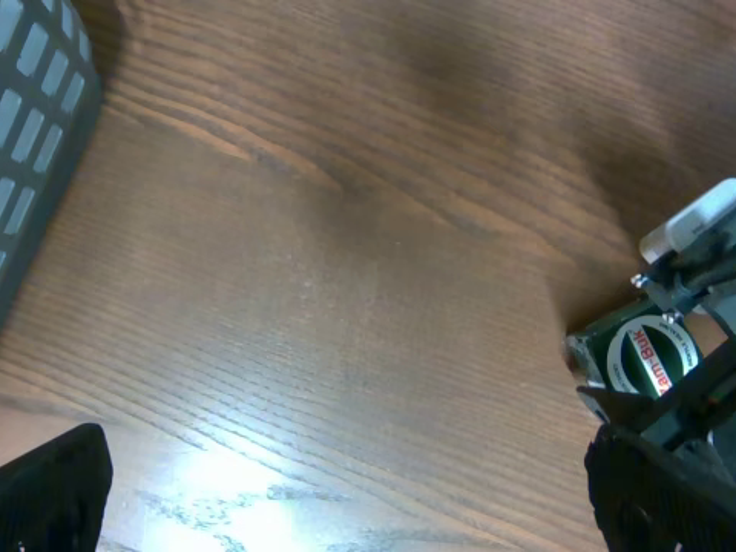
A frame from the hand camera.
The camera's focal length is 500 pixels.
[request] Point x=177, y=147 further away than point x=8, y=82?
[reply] yes
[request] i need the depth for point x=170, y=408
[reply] 30.3 cm
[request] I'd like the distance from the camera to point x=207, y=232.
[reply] 31.4 cm
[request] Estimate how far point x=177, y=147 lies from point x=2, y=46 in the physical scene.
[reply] 12.4 cm
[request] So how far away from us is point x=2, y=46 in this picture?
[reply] 19.6 cm
